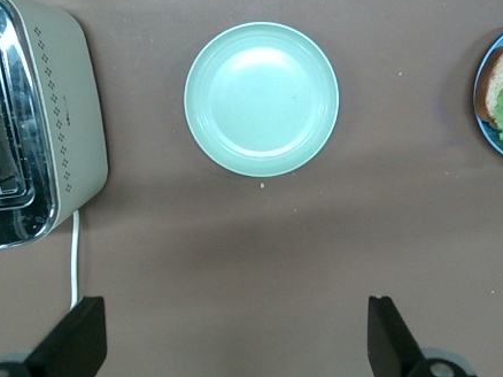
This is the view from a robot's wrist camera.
**Question:** what depth is the pale green plate at pixel 261,98 at
[inches] A rough figure will do.
**Answer:** Roughly 23 inches.

**Question:** I'm trying to aim at the pale green plate at pixel 261,98 — tell me the sideways and up/down shift. [inches] A rough figure will do.
**Answer:** Right 0 inches; up 3 inches.

